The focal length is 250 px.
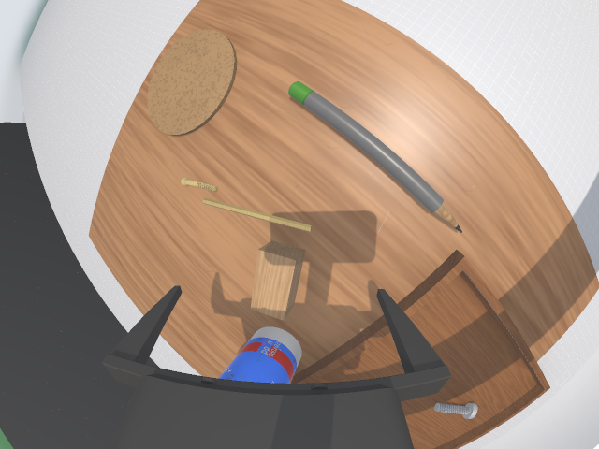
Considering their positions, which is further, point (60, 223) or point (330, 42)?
point (60, 223)

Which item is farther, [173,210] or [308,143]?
[173,210]

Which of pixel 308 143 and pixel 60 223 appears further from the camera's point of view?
pixel 60 223

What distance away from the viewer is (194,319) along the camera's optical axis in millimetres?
201

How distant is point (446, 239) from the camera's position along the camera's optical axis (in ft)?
0.436

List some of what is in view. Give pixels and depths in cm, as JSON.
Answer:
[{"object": "bolt", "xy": [197, 184], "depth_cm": 16.8}, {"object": "block", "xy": [276, 279], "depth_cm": 14.4}, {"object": "coaster", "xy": [191, 81], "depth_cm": 15.6}, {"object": "marker", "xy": [374, 150], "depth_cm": 12.6}, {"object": "tray", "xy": [461, 347], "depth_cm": 13.7}]

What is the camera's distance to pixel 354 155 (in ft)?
0.460

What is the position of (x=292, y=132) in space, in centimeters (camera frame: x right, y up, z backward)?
(-0.4, 5.8, -14.8)

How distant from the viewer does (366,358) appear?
15.8cm

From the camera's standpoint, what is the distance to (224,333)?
0.194 metres

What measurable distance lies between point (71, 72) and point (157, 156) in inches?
12.50

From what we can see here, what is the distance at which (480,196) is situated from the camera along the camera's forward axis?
12.2cm

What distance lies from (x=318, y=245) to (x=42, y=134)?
1.895 feet

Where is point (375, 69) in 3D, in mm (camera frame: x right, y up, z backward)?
(47, 96, -126)

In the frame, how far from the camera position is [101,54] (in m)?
0.191

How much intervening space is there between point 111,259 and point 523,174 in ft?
1.287

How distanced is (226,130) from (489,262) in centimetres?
20.2

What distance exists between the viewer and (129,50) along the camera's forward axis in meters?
0.176
